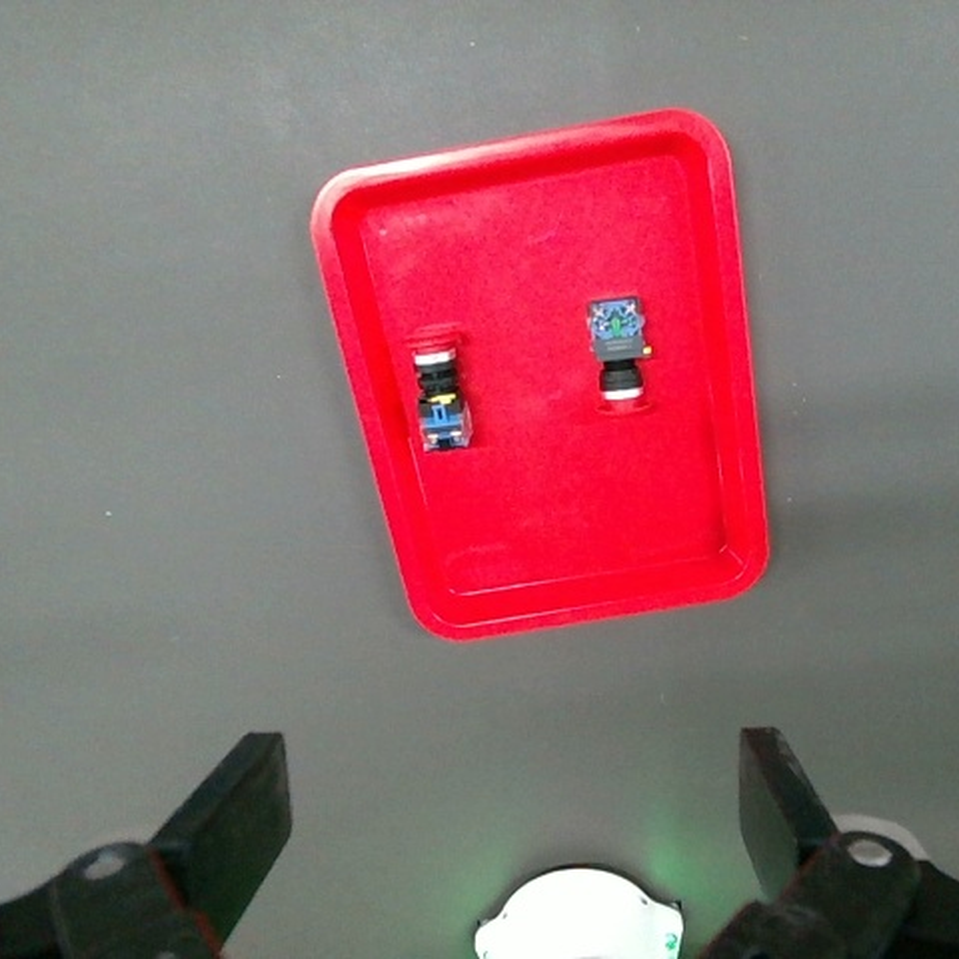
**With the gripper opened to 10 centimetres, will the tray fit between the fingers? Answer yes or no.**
No.

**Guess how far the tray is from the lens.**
57.5 centimetres.

